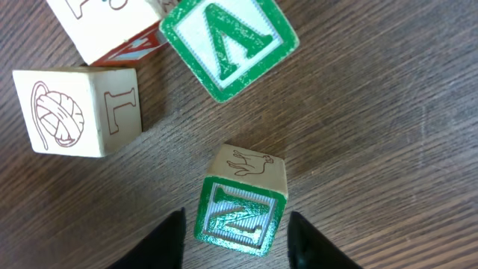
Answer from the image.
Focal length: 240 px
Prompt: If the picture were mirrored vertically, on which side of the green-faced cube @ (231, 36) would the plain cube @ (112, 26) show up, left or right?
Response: Left

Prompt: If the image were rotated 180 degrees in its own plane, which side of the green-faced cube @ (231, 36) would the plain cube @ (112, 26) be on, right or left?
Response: Right

